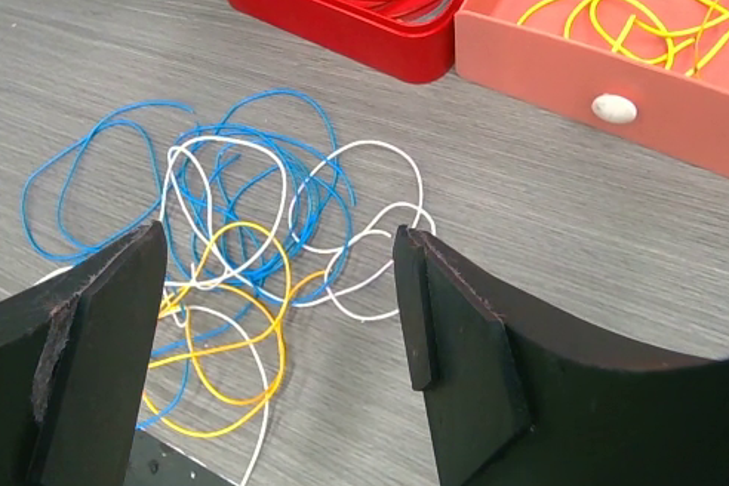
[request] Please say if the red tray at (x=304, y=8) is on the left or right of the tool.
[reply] Right
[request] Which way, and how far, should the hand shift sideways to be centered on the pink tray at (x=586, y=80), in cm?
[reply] Right: 15.7 cm
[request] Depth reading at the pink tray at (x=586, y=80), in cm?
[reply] 30.3 cm
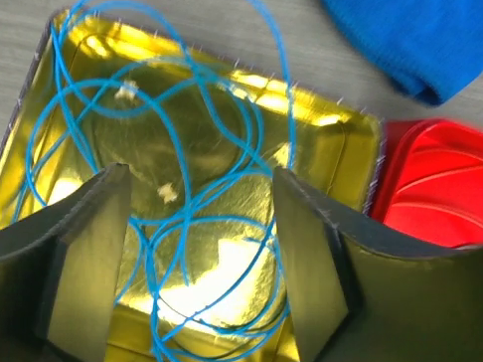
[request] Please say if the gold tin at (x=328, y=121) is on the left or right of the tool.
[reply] Right
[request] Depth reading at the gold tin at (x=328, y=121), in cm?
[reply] 23.0 cm
